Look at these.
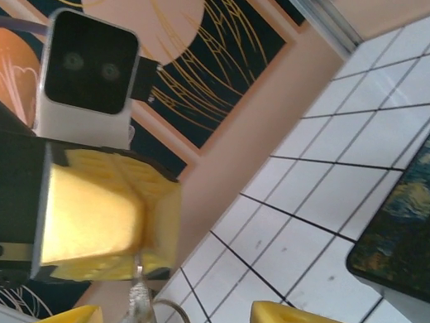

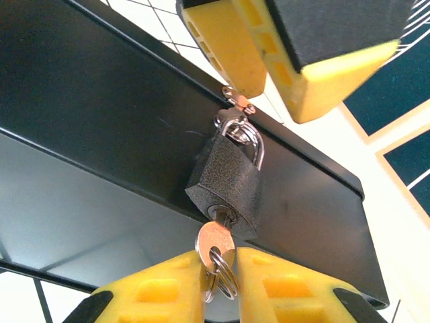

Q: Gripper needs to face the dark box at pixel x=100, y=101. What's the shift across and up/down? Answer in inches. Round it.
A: Approximately 2 inches left and 2 inches up.
